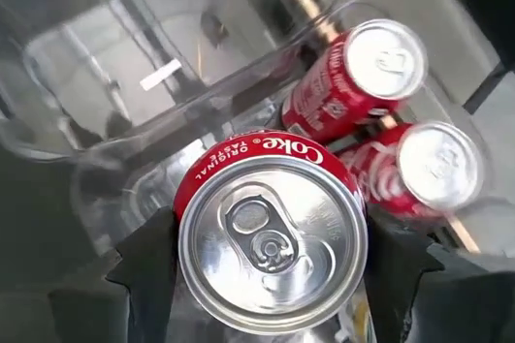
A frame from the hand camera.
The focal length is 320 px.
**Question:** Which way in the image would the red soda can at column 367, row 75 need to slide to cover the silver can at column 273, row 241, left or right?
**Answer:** Left

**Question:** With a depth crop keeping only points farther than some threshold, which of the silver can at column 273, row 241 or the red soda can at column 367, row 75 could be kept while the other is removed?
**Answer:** The red soda can

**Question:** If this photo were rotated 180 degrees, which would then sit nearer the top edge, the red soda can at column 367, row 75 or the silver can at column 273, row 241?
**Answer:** The silver can

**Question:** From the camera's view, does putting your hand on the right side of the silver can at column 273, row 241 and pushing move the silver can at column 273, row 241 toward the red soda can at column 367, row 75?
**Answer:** No

